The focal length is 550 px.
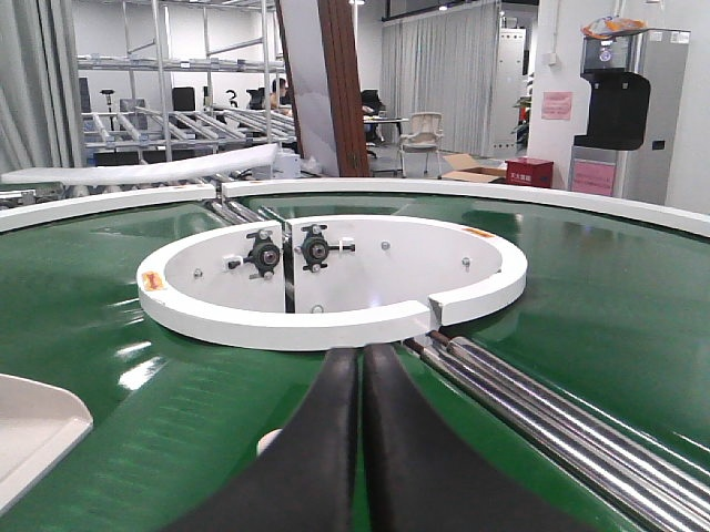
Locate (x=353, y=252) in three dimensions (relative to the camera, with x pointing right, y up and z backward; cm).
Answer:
(-0.6, -0.9, -120.9)

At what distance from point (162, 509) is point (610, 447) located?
1.255 feet

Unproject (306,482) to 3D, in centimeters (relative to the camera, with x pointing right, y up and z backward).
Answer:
(-0.6, -2.9, -6.9)

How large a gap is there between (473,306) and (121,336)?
0.464 metres

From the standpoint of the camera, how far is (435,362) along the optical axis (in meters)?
0.648

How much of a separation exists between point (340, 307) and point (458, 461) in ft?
3.833

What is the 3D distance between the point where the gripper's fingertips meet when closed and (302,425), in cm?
3.5

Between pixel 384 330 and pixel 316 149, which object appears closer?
pixel 384 330

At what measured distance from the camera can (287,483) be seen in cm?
6.9

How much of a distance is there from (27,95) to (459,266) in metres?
2.357

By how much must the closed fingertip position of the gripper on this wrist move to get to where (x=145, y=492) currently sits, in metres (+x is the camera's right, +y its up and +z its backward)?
(-0.168, -0.165, -0.323)

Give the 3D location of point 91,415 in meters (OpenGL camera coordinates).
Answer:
(-0.258, -0.163, -0.542)

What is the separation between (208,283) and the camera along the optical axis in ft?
3.386

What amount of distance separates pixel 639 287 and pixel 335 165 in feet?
4.924

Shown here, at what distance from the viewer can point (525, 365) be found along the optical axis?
64.7 centimetres

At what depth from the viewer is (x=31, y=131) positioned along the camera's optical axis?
2.552 meters

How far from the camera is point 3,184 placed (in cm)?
198.7

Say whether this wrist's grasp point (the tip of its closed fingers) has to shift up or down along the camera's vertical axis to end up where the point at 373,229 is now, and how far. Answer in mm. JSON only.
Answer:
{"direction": "up", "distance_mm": 70}

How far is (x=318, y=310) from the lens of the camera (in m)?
1.239

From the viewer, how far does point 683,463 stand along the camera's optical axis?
0.475 metres

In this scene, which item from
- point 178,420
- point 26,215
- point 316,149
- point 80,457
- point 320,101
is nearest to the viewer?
point 80,457

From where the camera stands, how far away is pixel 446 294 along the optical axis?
75.1cm

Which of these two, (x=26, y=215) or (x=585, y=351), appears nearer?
(x=585, y=351)

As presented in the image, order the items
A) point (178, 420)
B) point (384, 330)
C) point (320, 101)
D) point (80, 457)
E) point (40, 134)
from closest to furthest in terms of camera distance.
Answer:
point (80, 457) < point (178, 420) < point (384, 330) < point (320, 101) < point (40, 134)

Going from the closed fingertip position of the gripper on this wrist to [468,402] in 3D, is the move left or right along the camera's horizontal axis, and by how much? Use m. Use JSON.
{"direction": "right", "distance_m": 0.115}

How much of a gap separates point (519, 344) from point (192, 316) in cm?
41.3

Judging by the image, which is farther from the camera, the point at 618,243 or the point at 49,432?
the point at 618,243
